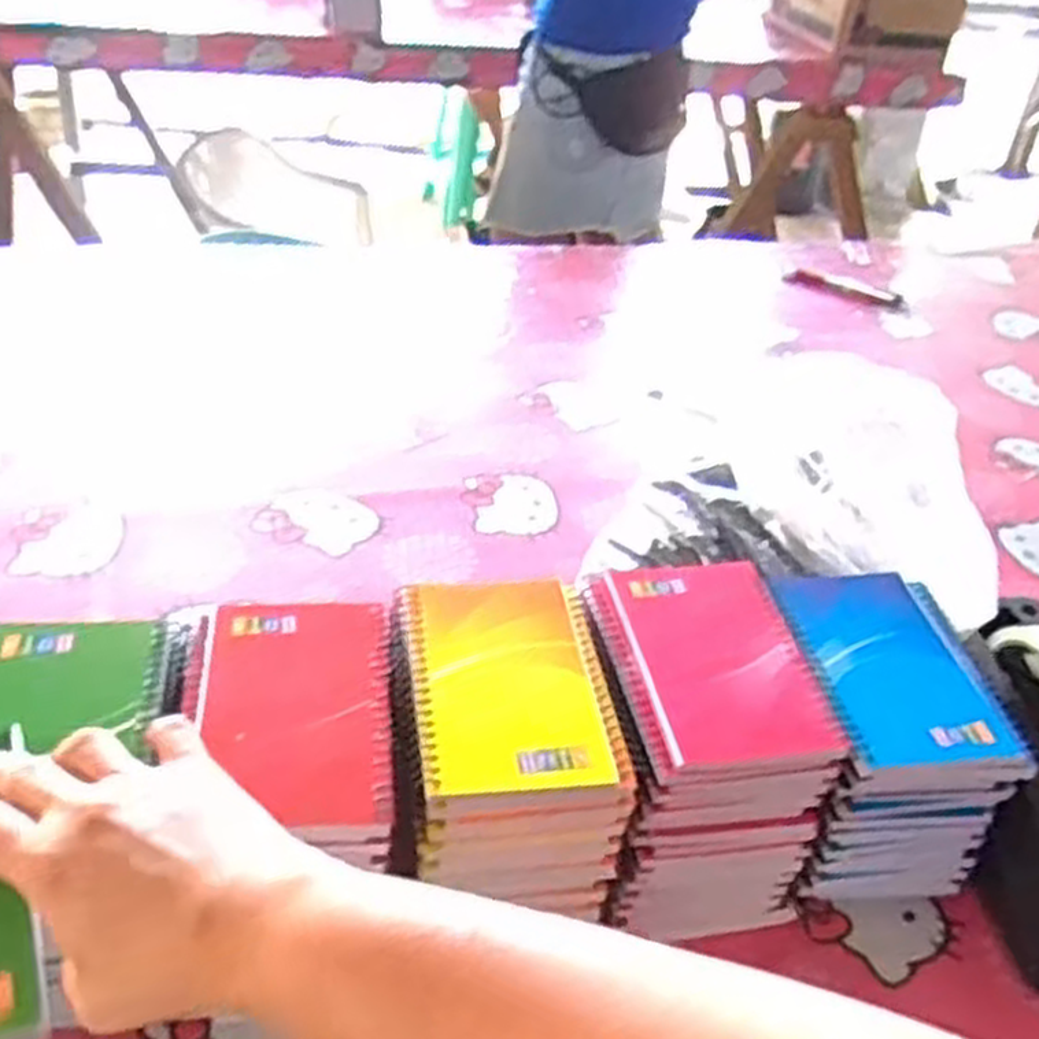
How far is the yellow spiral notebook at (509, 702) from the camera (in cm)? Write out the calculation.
Endpoints: (412, 692), (607, 692)
Physical size ≈ 9.0 cm
Apparent size = 607 - 412 = 195 px
Focal length ≈ 1090 px
Depth = focal length × physical size / apparent size = 1090 × 9.0 / 195 = 50.3 cm
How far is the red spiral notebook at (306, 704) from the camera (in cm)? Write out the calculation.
Endpoints: (294, 605), (294, 830)
Physical size ≈ 10.1 cm
Apparent size = 830 - 605 = 225 px
Depth = focal length × physical size / apparent size = 1090 × 10.1 / 225 = 48.9 cm
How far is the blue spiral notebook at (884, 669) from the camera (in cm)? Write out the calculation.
Endpoints: (769, 579), (1030, 776)
Physical size ≈ 16.6 cm
Apparent size = √((1030 - 769)² + (776 - 579)²) = 327 px
Depth = focal length × physical size / apparent size = 1090 × 16.6 / 327 = 55.3 cm
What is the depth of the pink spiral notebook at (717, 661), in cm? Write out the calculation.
Endpoints: (676, 568), (758, 774)
Physical size ≈ 10.9 cm
Apparent size = √((758 - 676)² + (774 - 568)²) = 222 px
Depth = focal length × physical size / apparent size = 1090 × 10.9 / 222 = 53.5 cm
